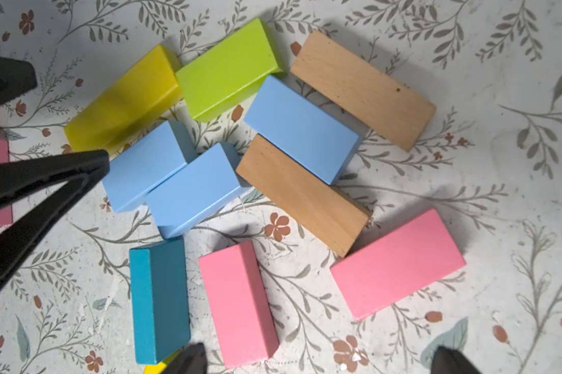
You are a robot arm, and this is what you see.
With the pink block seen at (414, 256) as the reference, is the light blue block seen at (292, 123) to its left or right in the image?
Left.

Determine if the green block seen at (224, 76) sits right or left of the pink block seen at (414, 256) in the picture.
Left.

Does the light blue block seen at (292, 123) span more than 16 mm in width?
Yes.

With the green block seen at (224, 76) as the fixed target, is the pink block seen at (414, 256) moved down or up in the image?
Up.

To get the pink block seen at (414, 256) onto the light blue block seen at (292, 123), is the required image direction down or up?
Up.

